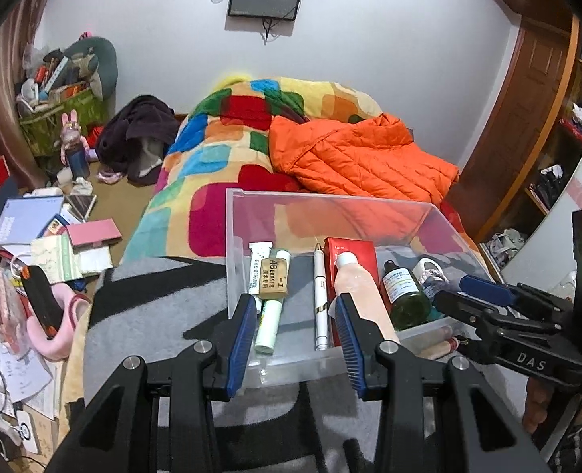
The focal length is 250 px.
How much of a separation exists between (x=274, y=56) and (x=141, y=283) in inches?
62.01

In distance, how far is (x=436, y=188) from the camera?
1.632 feet

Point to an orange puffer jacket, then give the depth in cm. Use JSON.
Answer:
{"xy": [357, 156], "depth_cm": 52.6}

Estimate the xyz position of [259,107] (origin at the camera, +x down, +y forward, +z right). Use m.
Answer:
(-0.394, 0.676, -0.100)

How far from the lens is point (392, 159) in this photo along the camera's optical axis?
54.8 centimetres

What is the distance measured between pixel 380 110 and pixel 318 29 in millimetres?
859

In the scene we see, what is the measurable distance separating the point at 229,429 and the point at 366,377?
0.131 meters

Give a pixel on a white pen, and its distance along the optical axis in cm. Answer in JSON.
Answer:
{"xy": [320, 300], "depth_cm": 21.8}

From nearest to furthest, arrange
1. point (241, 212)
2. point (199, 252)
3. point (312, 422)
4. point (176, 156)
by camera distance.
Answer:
1. point (312, 422)
2. point (241, 212)
3. point (199, 252)
4. point (176, 156)

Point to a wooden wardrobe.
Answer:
(537,100)

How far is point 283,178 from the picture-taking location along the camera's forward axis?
0.520 meters

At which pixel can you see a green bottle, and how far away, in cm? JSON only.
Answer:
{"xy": [407, 296], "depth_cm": 18.7}

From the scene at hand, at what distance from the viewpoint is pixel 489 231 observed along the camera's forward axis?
1.183 meters

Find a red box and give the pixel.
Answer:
(351, 248)

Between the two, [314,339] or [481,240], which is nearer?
[314,339]

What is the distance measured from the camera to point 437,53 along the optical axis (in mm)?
1206

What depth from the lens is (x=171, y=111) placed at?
0.841 meters

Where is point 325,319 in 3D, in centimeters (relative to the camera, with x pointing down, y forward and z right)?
(7.2, 20.3, 3.0)

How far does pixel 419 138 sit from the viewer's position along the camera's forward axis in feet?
5.956

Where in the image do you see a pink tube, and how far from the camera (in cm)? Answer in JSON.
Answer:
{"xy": [361, 288], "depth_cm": 17.6}

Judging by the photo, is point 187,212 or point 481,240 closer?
point 187,212

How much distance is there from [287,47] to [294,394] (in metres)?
1.674

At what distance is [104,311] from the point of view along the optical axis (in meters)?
0.175
